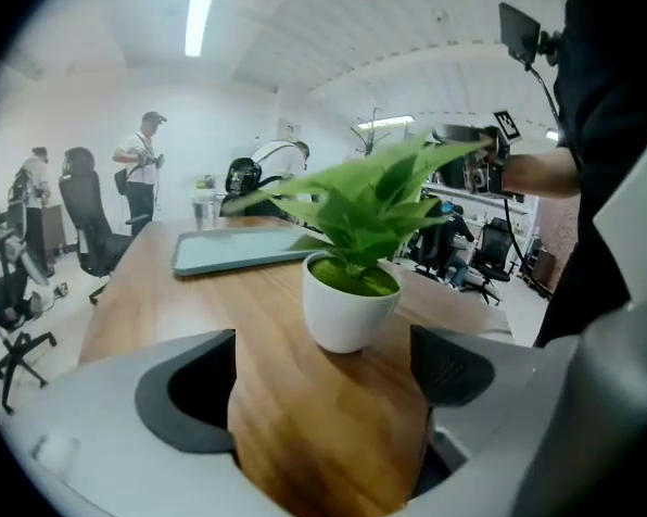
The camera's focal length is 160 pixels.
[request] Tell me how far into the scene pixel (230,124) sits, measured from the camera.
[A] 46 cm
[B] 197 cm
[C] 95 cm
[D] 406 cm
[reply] [B]
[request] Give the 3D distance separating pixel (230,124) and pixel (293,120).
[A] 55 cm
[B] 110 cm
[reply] [B]
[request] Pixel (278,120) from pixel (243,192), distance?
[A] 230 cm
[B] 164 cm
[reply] [A]
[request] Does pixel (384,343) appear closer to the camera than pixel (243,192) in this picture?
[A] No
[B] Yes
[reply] [B]
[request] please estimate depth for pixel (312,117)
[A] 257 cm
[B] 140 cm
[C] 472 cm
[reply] [A]
